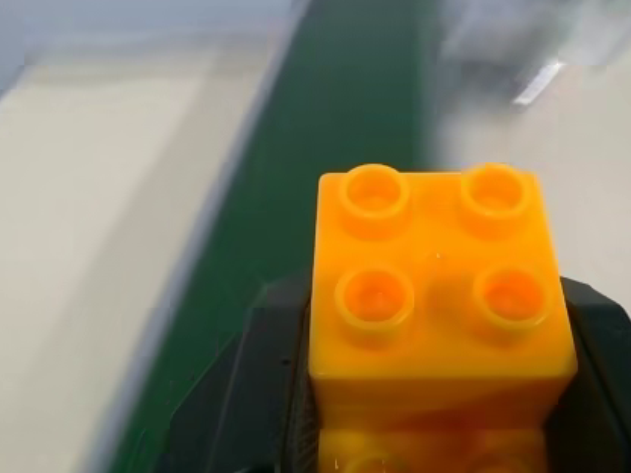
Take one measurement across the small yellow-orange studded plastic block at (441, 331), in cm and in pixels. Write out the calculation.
Physical span ≈ 3.4 cm
Opposite edges: (440, 174), (443, 427)
Apparent span = sqrt((443 - 440)^2 + (427 - 174)^2) = 253 px
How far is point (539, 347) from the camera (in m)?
0.069
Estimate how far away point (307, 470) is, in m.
0.066
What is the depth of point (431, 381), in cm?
6.8
